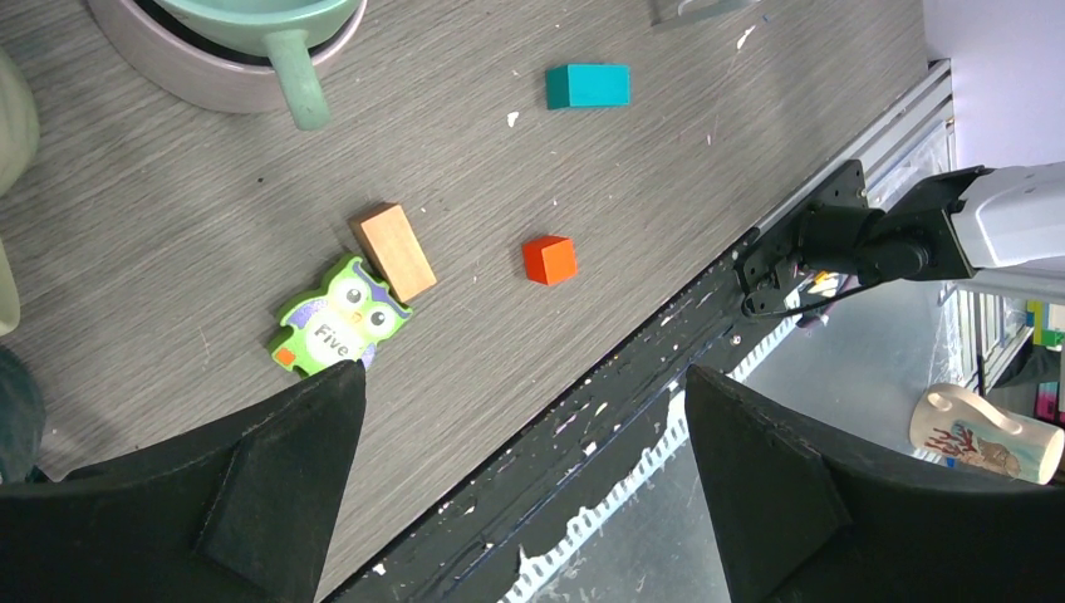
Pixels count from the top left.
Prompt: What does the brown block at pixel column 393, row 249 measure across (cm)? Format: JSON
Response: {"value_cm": 2.7}

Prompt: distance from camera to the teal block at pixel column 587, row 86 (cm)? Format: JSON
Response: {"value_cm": 34.0}

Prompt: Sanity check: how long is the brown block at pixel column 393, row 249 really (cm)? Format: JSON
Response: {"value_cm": 5.2}

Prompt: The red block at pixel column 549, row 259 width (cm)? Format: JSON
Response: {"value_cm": 3.5}

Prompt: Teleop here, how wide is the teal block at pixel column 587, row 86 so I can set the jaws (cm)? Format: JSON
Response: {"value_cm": 2.7}

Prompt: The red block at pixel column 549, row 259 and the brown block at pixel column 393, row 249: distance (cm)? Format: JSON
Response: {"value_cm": 10.3}

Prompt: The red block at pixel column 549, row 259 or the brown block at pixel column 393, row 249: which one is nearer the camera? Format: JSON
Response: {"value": "brown block"}

